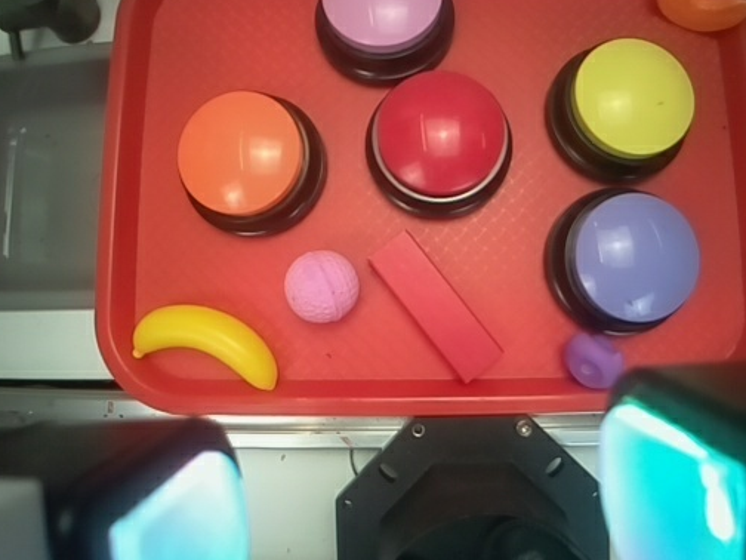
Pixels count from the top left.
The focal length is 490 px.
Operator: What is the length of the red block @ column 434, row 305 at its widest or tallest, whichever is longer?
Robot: around 9.3 cm
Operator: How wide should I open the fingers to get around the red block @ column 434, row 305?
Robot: around 2.9 cm
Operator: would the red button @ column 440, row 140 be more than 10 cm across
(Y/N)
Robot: N
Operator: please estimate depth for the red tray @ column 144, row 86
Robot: around 30.5 cm
